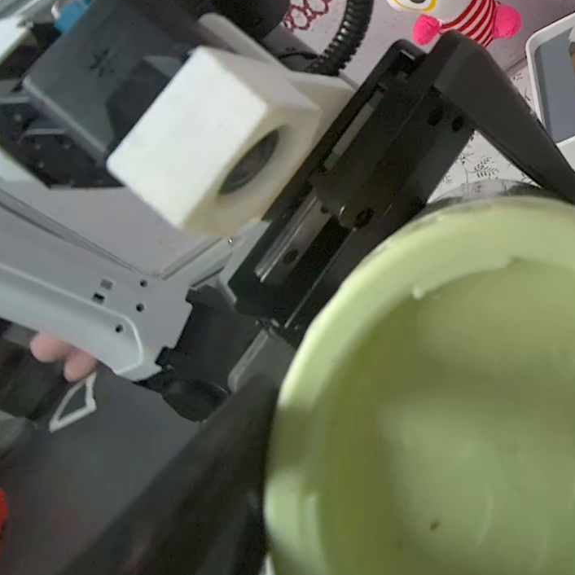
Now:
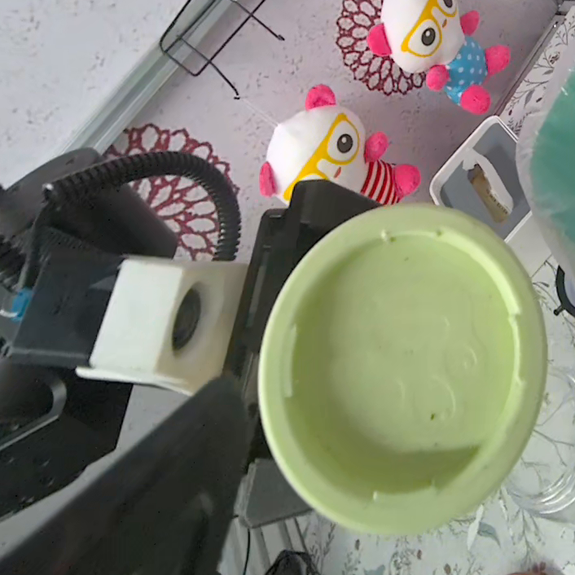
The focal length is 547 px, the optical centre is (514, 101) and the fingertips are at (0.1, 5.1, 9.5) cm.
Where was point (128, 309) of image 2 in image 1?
[180, 119]
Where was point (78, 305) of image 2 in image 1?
[122, 74]
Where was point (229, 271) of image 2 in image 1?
[328, 101]
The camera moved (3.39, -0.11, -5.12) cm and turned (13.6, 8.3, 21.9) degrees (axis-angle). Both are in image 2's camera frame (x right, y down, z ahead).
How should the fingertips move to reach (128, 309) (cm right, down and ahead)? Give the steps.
Same point in image 1: (180, 119)
Lens distortion: small, but non-square pixels can throw off triangulation
Estimated depth ~ 16.5 cm
Right of the camera ~ -11.7 cm
Down from the camera ~ 5.9 cm
Offset = (right, down, depth) - fingertips = (-11.7, 5.9, 16.5) - (0.1, 5.1, 9.5) = (-11.8, 0.8, 7.0) cm
Between the fingers? no
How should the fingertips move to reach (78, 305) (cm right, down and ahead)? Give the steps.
Same point in image 1: (122, 74)
Lens distortion: small, but non-square pixels can throw off triangulation
Estimated depth ~ 16.7 cm
Right of the camera ~ -13.3 cm
Down from the camera ~ 5.8 cm
Offset = (right, down, depth) - fingertips = (-13.3, 5.8, 16.7) - (0.1, 5.1, 9.5) = (-13.4, 0.7, 7.2) cm
Between the fingers? no
